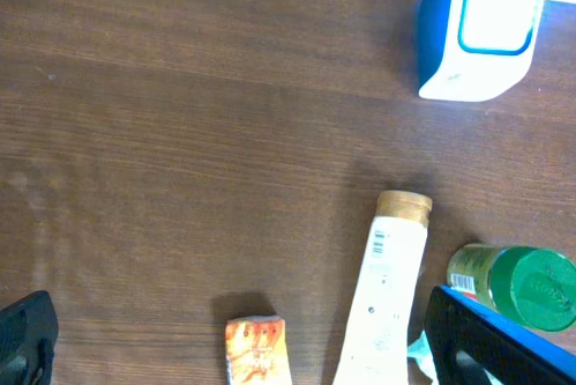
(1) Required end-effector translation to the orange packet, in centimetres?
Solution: 1.0 centimeters right, 19.6 centimeters down, 16.5 centimeters forward
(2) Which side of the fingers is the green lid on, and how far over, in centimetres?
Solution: 24.0 centimeters right
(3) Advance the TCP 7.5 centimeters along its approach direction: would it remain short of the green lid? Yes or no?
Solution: Yes
